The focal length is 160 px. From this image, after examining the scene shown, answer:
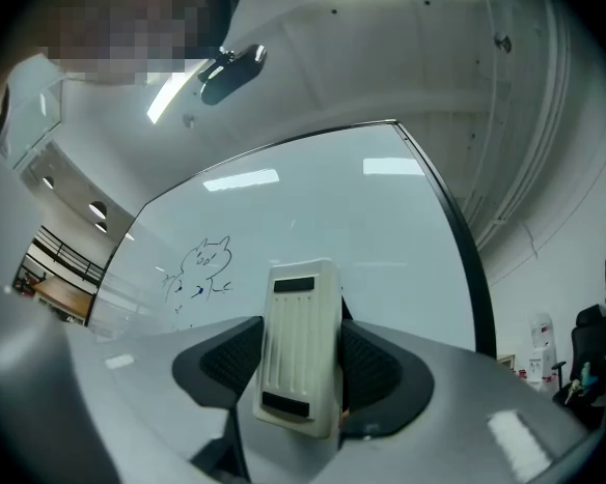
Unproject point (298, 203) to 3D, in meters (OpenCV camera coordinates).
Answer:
(-0.006, -0.051, 0.205)

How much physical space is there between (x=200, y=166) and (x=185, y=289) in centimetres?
213.3

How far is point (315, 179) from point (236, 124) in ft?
5.820

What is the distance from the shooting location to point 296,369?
0.251 feet

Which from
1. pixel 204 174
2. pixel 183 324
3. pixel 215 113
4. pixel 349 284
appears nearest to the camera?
pixel 349 284

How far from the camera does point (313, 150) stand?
28.5cm

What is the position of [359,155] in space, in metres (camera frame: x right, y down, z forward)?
(0.092, -0.140, 0.229)

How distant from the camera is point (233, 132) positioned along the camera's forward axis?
4.658 feet

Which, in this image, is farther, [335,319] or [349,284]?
[349,284]

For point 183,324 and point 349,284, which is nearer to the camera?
point 349,284

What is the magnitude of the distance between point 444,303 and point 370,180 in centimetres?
16.1

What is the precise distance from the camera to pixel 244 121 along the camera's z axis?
4.423ft

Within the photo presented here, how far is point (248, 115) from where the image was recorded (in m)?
1.303

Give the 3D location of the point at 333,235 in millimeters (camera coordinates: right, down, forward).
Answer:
(31, -6, 159)

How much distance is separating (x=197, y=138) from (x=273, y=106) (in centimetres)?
93.7

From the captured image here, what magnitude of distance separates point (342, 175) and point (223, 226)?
19.8 centimetres

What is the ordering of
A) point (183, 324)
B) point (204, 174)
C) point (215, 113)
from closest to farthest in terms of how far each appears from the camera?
point (183, 324) < point (204, 174) < point (215, 113)

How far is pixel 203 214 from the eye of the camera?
286mm

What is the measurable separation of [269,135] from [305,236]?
5.794 ft

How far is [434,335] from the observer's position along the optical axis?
8.2 centimetres

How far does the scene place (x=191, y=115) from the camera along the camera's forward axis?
47.61 inches

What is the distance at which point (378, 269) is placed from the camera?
0.124m

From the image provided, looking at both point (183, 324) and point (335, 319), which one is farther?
point (183, 324)
